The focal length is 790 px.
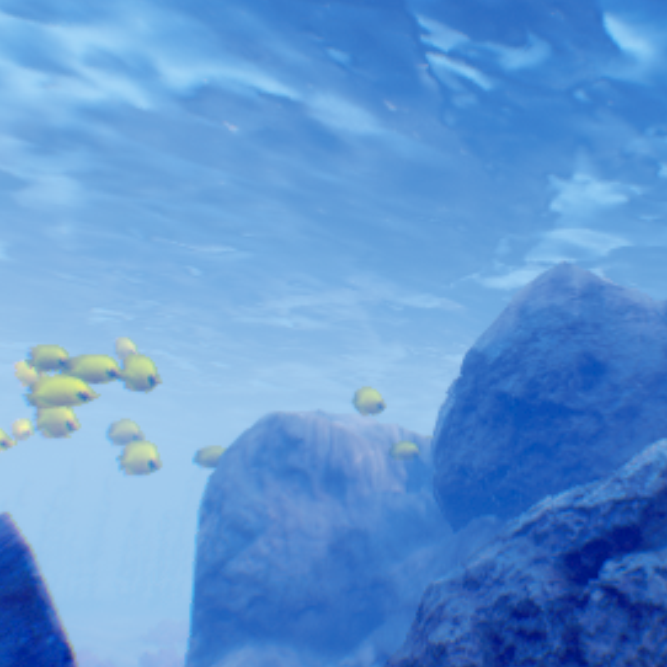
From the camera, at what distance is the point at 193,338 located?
37.4 m

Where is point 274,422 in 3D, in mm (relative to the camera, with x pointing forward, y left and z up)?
(13796, 878, -1465)

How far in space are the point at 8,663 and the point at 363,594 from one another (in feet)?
31.0

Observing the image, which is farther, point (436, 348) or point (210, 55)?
point (436, 348)

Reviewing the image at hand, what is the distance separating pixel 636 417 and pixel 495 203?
33.8 ft

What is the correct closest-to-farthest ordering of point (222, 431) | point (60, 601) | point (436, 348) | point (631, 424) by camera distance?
point (631, 424)
point (436, 348)
point (60, 601)
point (222, 431)

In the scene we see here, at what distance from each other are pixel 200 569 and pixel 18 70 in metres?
10.4

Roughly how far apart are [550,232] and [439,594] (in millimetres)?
16146

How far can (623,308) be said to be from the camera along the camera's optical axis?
1095 centimetres

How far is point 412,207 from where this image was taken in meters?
20.5

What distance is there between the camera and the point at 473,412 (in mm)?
11623

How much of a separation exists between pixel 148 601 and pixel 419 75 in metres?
47.4

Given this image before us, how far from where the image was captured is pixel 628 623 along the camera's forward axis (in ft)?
16.5

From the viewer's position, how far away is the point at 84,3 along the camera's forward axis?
1404 cm

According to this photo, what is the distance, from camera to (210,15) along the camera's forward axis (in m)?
13.8

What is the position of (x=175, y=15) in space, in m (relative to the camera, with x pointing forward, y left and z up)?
(13.98, 2.60, 5.52)

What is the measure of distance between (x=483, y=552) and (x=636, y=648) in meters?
1.83

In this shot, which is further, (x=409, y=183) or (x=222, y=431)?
(x=222, y=431)

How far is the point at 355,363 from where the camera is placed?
129 ft

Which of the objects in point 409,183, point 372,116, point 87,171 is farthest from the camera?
point 87,171

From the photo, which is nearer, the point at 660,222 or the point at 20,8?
the point at 20,8

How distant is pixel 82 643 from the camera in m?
33.3

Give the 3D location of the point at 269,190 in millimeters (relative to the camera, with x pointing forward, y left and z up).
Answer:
(20599, 1481, 3712)
